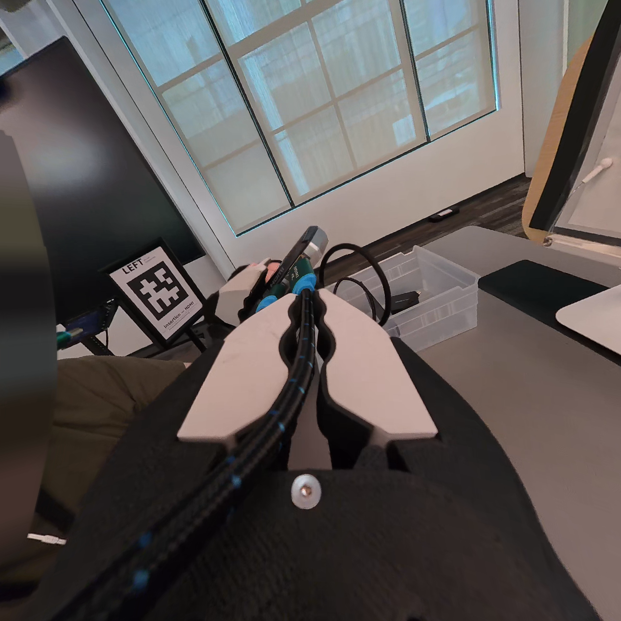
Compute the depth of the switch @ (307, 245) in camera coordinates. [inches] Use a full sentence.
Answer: In this image, the depth of the switch @ (307, 245) is roughly 7 inches.
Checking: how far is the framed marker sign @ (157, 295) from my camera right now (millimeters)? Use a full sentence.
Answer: The framed marker sign @ (157, 295) lies at roughly 879 millimeters from the camera.
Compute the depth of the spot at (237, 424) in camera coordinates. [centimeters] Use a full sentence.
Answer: The spot at (237, 424) lies at roughly 7 centimeters from the camera.
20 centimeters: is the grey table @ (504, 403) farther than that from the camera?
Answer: yes
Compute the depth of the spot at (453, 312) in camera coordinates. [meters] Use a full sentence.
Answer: The estimated depth of the spot at (453, 312) from the camera is 0.43 meters.
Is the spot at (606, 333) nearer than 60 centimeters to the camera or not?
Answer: yes
